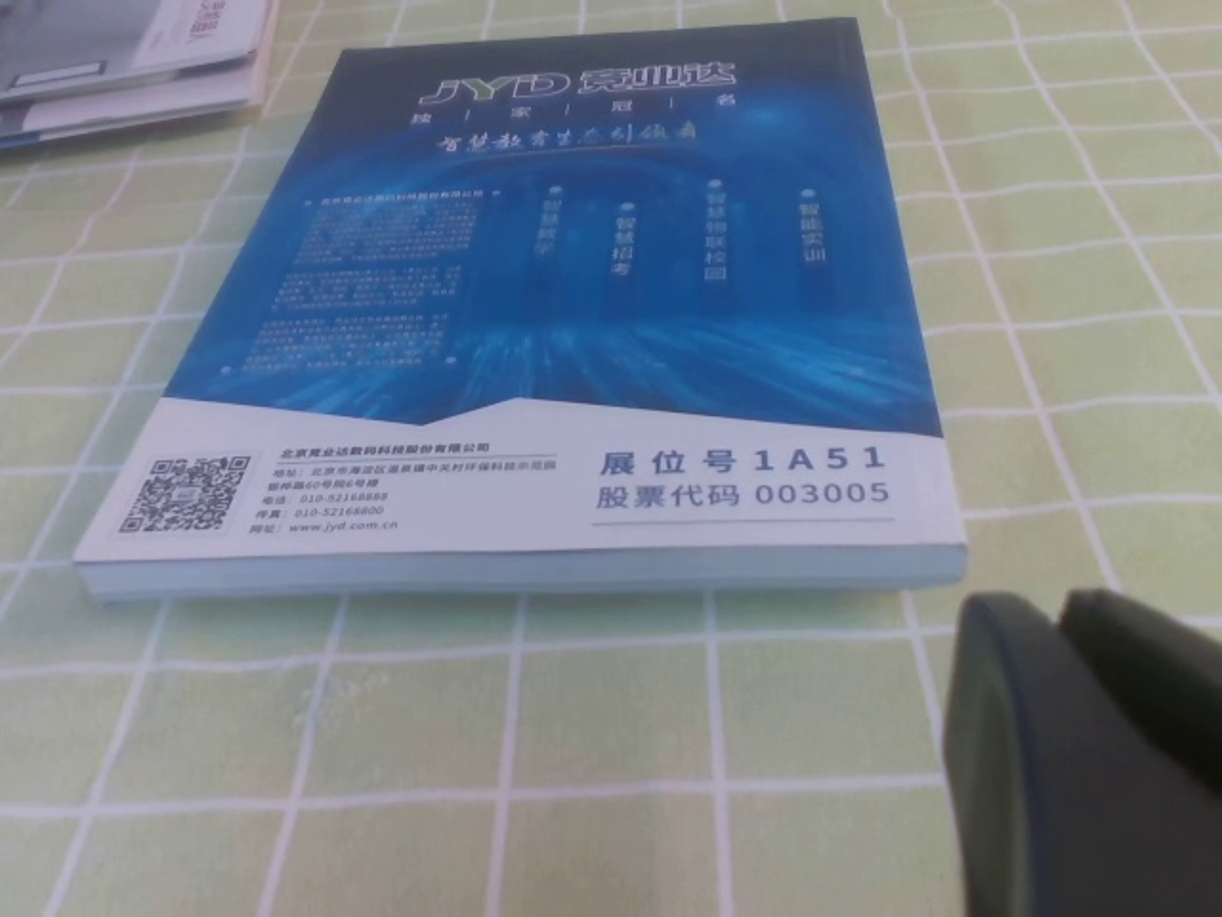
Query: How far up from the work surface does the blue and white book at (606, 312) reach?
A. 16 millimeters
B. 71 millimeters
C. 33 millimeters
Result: C. 33 millimeters
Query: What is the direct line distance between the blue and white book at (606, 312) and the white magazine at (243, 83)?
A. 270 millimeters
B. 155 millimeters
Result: A. 270 millimeters
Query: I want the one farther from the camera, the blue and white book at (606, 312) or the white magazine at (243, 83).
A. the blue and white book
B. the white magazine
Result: B. the white magazine
